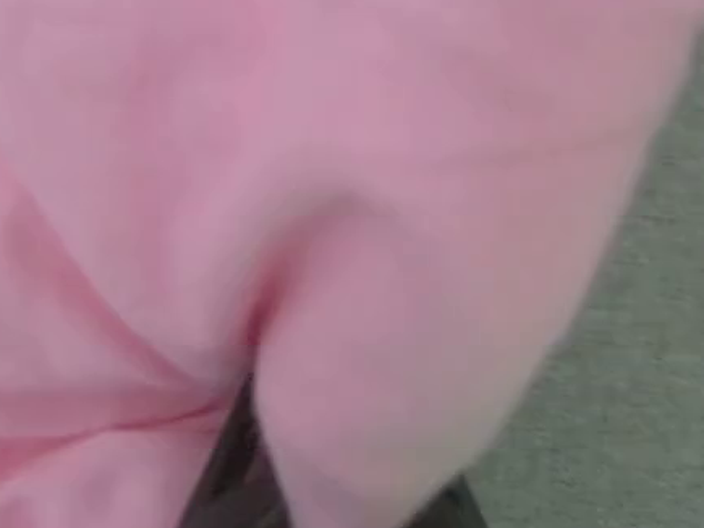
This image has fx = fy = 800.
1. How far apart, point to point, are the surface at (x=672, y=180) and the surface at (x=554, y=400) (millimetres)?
50 mm
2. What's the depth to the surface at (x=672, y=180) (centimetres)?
15.9 cm
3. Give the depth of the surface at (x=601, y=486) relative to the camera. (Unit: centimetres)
15.2 cm
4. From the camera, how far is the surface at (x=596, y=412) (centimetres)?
15.3 cm
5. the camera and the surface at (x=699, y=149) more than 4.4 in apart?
yes
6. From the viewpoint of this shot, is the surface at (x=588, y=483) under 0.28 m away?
yes
